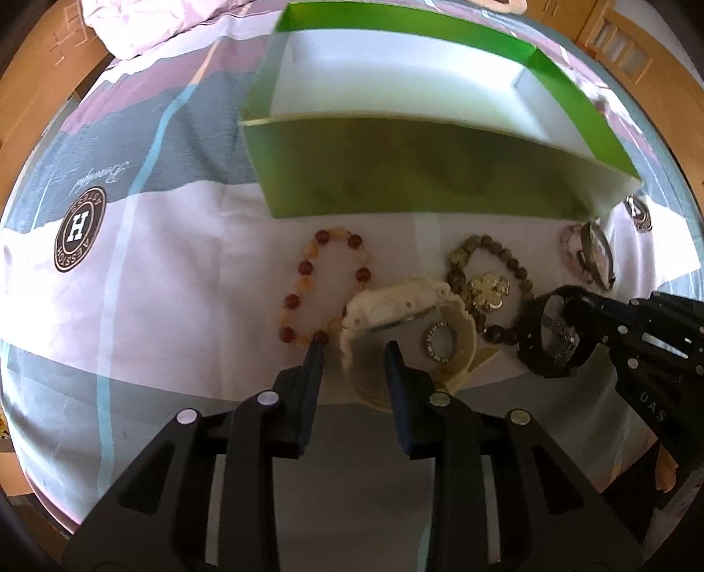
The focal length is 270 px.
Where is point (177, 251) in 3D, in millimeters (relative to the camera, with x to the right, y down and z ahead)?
(-106, -18, 140)

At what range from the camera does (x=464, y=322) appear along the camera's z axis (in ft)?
0.407

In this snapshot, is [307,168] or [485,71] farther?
[485,71]

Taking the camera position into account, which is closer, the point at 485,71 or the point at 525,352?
the point at 525,352

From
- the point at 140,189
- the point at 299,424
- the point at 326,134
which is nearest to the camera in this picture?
the point at 299,424

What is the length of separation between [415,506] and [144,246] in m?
0.227

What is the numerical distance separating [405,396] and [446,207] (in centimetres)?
11.5

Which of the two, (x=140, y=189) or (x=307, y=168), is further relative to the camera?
(x=140, y=189)

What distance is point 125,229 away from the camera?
14.2cm

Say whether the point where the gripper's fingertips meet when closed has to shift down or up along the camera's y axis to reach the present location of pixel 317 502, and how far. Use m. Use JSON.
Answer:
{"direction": "down", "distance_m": 0.081}

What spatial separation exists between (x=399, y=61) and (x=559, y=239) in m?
0.232

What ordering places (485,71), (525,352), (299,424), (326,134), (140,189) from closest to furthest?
1. (299,424)
2. (326,134)
3. (525,352)
4. (140,189)
5. (485,71)

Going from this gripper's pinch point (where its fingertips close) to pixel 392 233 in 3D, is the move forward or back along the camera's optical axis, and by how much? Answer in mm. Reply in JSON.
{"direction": "forward", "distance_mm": 22}

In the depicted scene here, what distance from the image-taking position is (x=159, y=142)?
6.56 inches

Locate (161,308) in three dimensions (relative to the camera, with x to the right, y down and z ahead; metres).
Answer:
(-0.111, 0.016, 0.129)

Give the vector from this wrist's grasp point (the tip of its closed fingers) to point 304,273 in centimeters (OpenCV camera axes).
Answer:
(-2.5, -3.8, 1.0)

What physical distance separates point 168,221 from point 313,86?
0.543 feet

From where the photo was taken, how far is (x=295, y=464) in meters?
0.111

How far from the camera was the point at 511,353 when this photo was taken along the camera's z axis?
5.34 inches

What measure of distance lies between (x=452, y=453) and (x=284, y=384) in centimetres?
5.9

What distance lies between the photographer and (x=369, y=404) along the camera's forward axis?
0.114 metres

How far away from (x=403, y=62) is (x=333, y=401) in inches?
12.19

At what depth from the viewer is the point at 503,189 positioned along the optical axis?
0.439 feet

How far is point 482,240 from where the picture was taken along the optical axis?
153 mm

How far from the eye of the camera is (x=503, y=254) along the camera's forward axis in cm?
15.1

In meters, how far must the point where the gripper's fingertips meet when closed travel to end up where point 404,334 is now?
0.029

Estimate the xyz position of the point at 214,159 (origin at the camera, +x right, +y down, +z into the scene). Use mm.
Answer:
(-98, -87, 162)
